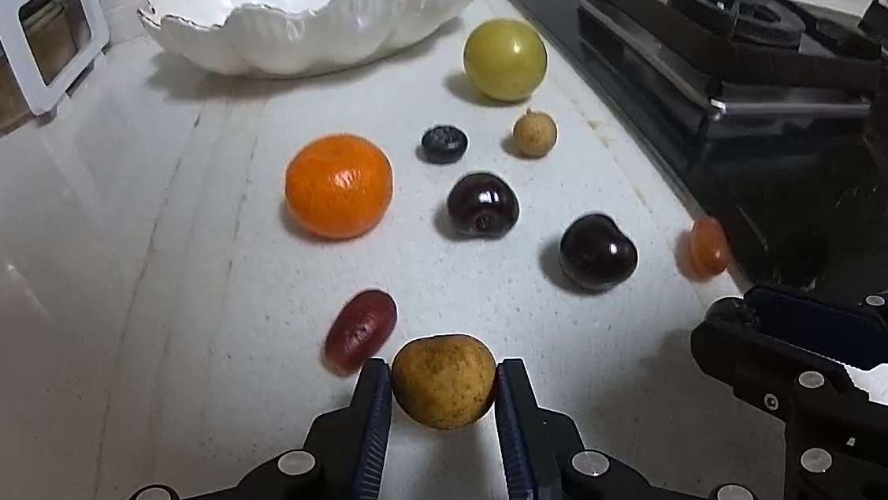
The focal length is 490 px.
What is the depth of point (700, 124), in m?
0.248
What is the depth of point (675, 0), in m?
0.309
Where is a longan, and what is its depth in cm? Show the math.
Position in the image: (534, 132)
Edge pixels: (517, 151), (551, 117)
Apparent size = √((551 - 517)² + (151 - 117)²) = 48 px
Actual size ≈ 2.3 cm
Depth = focal length × actual size / apparent size = 490 × 2.3 / 48 = 23.5 cm
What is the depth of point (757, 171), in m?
0.217
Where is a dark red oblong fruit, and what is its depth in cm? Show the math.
Position in the image: (360, 329)
Edge pixels: (331, 372), (386, 292)
Apparent size = √((386 - 331)² + (372 - 292)²) = 97 px
Actual size ≈ 3.3 cm
Depth = focal length × actual size / apparent size = 490 × 3.3 / 97 = 16.7 cm
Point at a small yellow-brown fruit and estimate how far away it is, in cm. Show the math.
Position in the image: (443, 380)
Edge pixels: (443, 334), (443, 430)
Apparent size = 430 - 334 = 96 px
Actual size ≈ 2.3 cm
Depth = focal length × actual size / apparent size = 490 × 2.3 / 96 = 11.7 cm
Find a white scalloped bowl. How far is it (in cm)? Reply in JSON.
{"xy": [321, 16], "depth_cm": 24.1}
